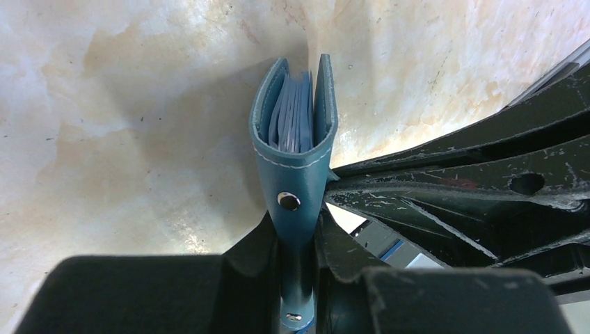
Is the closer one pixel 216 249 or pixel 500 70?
pixel 216 249

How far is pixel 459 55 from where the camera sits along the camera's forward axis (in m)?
0.228

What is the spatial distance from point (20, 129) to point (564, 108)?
176 millimetres

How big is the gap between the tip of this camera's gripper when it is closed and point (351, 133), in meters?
0.065

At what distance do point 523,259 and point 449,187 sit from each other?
0.045 m

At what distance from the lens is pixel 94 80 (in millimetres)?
96

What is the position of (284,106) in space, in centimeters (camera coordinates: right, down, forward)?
(-0.5, -2.0, 10.2)

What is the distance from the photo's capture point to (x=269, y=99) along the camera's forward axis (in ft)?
0.354

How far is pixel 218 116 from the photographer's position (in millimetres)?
128

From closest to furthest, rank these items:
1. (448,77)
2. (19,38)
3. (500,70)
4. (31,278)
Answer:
(19,38) < (31,278) < (448,77) < (500,70)

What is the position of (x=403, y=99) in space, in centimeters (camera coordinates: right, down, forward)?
(7.1, -4.7, 20.7)

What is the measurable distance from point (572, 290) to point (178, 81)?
167 millimetres

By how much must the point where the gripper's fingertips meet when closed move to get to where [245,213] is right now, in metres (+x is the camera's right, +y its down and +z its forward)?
(-0.029, 0.006, 0.013)

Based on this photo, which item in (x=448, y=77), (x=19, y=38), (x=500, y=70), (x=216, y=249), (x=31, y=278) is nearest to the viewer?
(x=19, y=38)

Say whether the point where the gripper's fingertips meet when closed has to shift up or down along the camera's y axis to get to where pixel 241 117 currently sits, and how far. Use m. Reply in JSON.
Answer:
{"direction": "up", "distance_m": 0.042}

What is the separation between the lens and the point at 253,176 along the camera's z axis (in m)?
0.154

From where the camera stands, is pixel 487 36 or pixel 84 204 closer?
pixel 84 204

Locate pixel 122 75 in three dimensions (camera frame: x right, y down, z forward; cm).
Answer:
(-5.9, -3.1, 10.0)

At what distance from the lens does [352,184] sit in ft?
0.439

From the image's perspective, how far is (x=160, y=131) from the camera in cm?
11.6

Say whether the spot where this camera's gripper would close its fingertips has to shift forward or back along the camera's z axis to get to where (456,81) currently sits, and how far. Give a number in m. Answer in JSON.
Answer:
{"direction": "forward", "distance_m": 0.093}

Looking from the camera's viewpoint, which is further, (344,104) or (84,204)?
(344,104)

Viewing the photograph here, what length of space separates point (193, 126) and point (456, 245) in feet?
0.438

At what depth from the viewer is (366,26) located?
0.516 ft

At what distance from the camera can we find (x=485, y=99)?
29.6 cm

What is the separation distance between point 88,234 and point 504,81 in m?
0.363

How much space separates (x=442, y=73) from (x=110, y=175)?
0.729 feet
